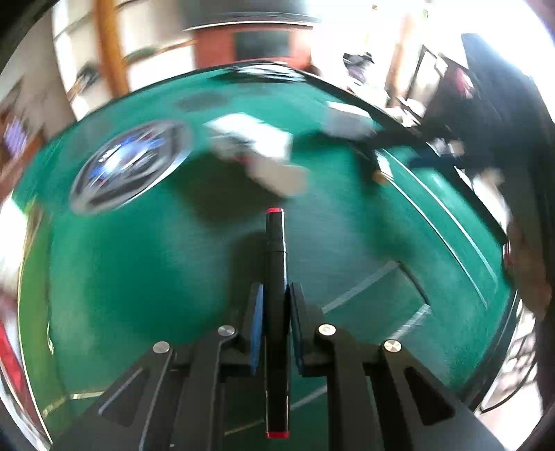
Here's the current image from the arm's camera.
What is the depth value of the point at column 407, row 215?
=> 17.5 centimetres.
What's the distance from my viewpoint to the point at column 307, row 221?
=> 16.6 centimetres.
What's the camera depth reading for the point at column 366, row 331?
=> 11.8 centimetres.
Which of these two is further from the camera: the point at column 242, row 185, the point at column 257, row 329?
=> The point at column 242, row 185.
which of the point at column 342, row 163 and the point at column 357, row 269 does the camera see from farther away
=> The point at column 342, row 163.
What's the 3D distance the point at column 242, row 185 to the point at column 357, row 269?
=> 12.0 centimetres.
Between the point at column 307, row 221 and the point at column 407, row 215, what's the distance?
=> 10.1 centimetres.
